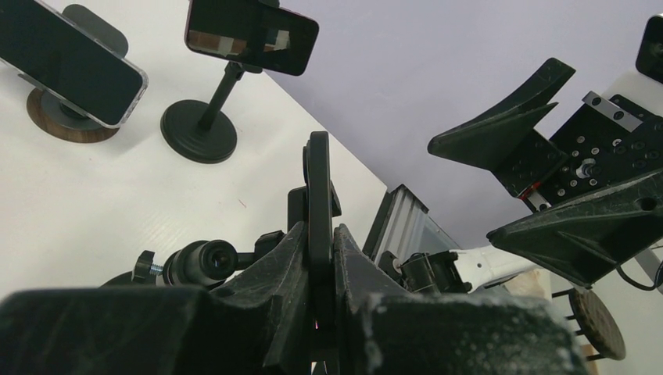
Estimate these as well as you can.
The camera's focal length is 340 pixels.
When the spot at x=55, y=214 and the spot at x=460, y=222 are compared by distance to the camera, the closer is the spot at x=55, y=214.
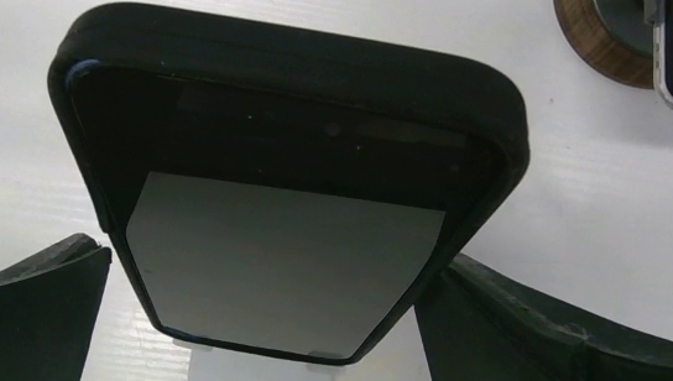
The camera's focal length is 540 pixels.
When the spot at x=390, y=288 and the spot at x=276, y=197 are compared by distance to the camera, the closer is the spot at x=276, y=197.
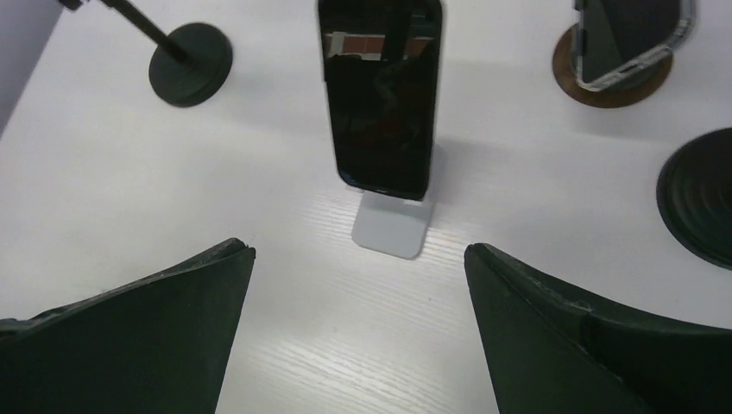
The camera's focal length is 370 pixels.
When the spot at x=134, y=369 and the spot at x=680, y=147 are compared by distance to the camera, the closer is the spot at x=134, y=369.
